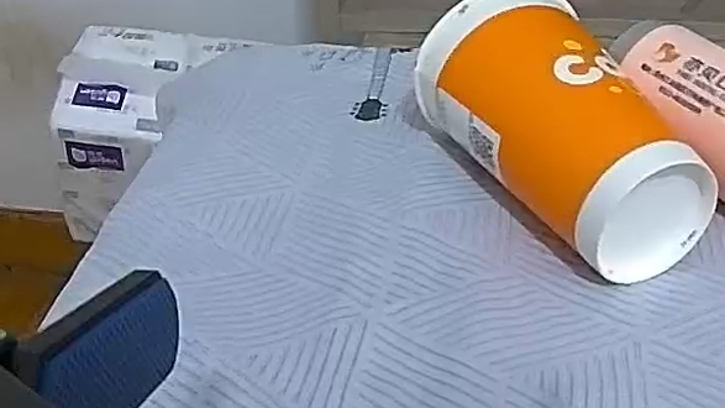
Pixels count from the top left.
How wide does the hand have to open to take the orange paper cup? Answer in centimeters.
6.7 centimeters
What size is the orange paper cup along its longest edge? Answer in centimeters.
15.3 centimeters
